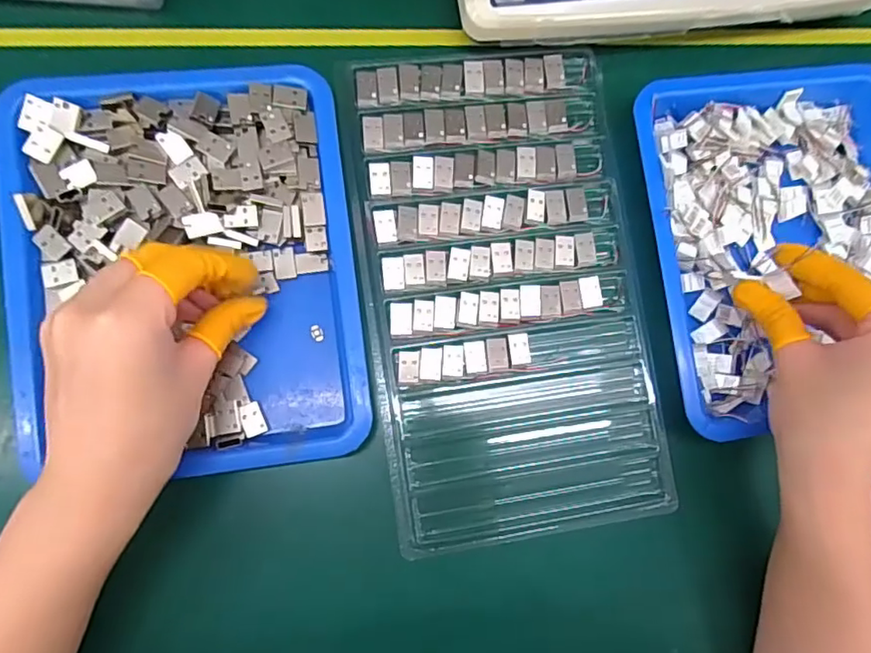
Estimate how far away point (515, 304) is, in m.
0.33
